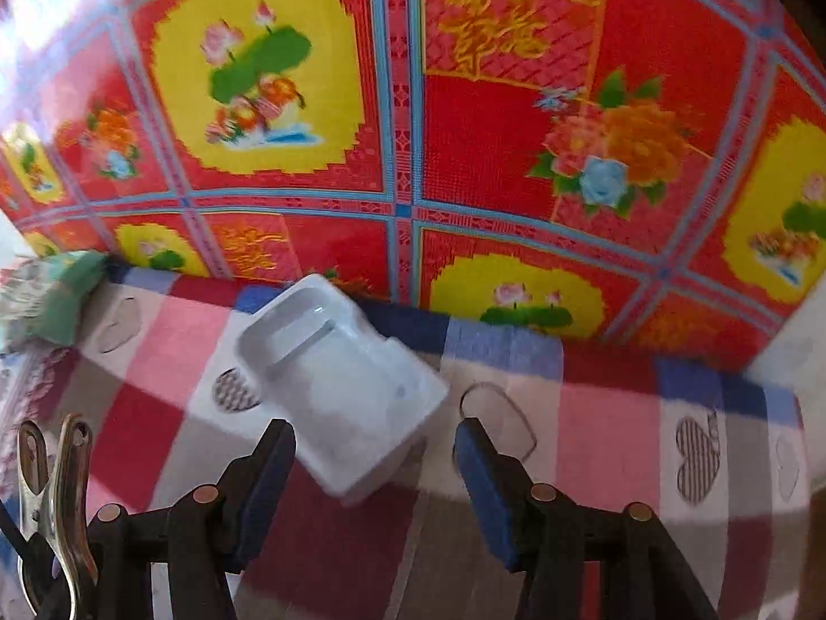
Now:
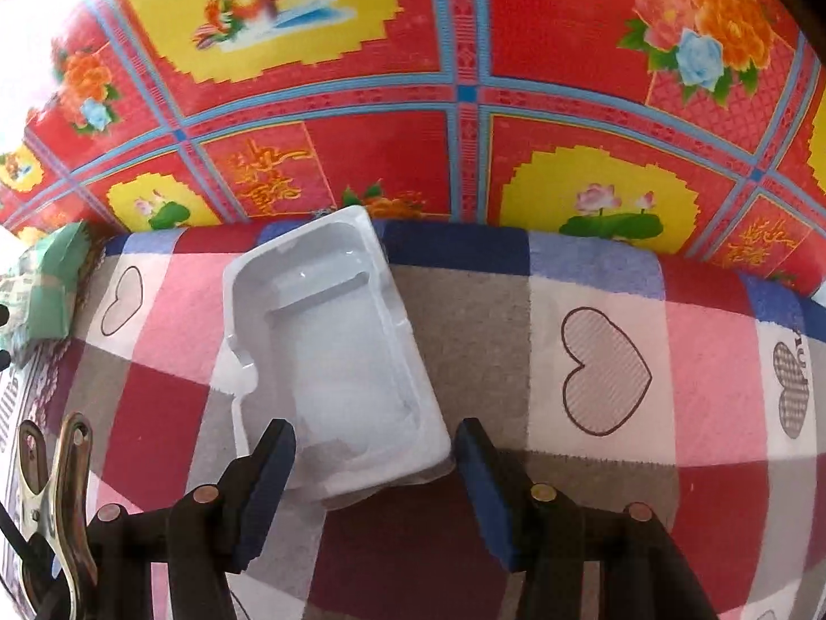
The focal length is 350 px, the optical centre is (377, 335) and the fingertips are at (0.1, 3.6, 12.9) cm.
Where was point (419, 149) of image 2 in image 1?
[366, 248]
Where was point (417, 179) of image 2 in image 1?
[364, 270]
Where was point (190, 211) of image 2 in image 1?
[185, 261]
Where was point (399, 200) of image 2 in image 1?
[350, 283]
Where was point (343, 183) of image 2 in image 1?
[309, 264]
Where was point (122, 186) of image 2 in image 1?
[130, 227]
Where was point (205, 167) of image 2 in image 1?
[202, 231]
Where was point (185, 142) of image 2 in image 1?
[189, 209]
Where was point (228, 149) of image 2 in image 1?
[222, 222]
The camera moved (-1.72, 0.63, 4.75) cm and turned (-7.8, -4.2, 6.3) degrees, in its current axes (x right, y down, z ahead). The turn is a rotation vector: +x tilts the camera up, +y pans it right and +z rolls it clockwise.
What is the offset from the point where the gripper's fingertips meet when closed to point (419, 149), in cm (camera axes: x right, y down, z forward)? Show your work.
Match in image 1: (366, 248)
Lens distortion: too large to triangulate
Depth ≈ 13.5 cm
Right of the camera ≈ 1.8 cm
Down from the camera ≈ -8.0 cm
Offset = (right, down, depth) − fingertips = (1.8, -8.0, 13.5) − (0.1, 3.6, 12.9) = (1.7, -11.6, 0.6) cm
Between the fingers? no
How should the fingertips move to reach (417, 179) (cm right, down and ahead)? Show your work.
Match in image 1: (364, 270)
Lens distortion: too large to triangulate
Depth ≈ 15.2 cm
Right of the camera ≈ 1.9 cm
Down from the camera ≈ -7.3 cm
Offset = (right, down, depth) − fingertips = (1.9, -7.3, 15.2) − (0.1, 3.6, 12.9) = (1.8, -10.9, 2.3) cm
Between the fingers? no
